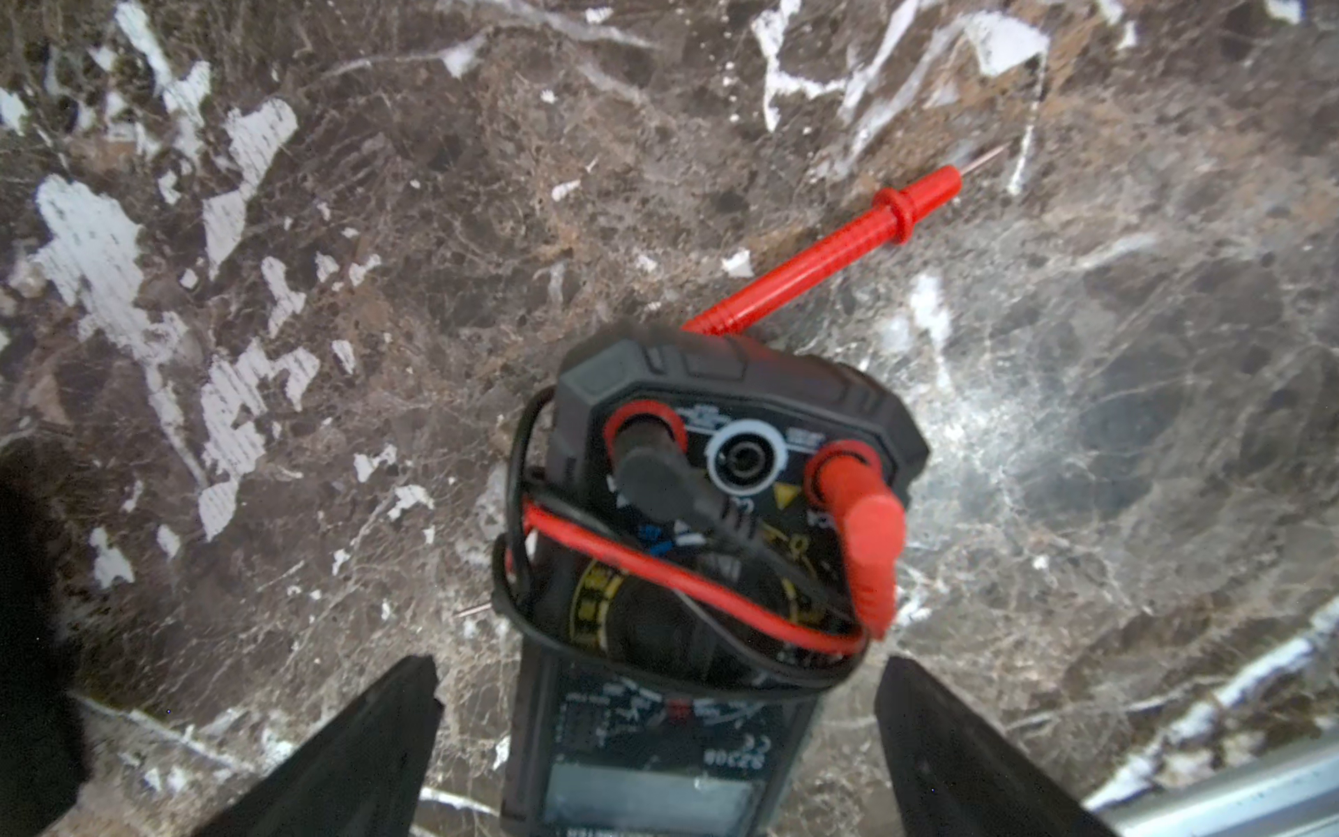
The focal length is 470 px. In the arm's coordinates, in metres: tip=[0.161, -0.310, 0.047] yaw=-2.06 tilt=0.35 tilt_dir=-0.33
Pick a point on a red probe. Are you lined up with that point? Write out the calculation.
Red probe: at (904, 207)
Going straight down, the gripper lands at: (654, 682)
Error right in the picture ≈ 0.053 m
Error up in the picture ≈ 0.090 m
Picture right, in the arm's axes = (cos(yaw), sin(yaw)) = (cos(-2.06), sin(-2.06)) = (-0.470, -0.883)
Picture up, in the arm's axes = (-sin(yaw), cos(yaw)) = (0.883, -0.470)
Move = error right × picture right + error up × picture up = 0.053 × (-0.470, -0.883) + 0.090 × (0.883, -0.470) = (0.055, -0.089) m
Target = tip + move = (0.161, -0.310) + (0.055, -0.089) = (0.216, -0.399) m
Length of the move = √(0.055² + (-0.089)²) = 0.105 m
Lined up (within 0.02 m)? 0.105 ≥ 0.02, so no
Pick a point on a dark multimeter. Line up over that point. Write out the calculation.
Dark multimeter: at (667, 751)
Going straight down, the gripper lands at: (654, 682)
Error right in the picture ≈ 0.003 m
Error up in the picture ≈ -0.016 m
Picture right, in the arm's axes = (cos(yaw), sin(yaw)) = (cos(-2.06), sin(-2.06)) = (-0.470, -0.883)
Picture up, in the arm's axes = (-sin(yaw), cos(yaw)) = (0.883, -0.470)
Move = error right × picture right + error up × picture up = 0.003 × (-0.470, -0.883) + (-0.016) × (0.883, -0.470) = (-0.016, 0.005) m
Target = tip + move = (0.161, -0.310) + (-0.016, 0.005) = (0.145, -0.305) m
Length of the move = √((-0.016)² + 0.005²) = 0.017 m
Lined up before the move (within 0.02 m)? 0.017 < 0.02, so yes
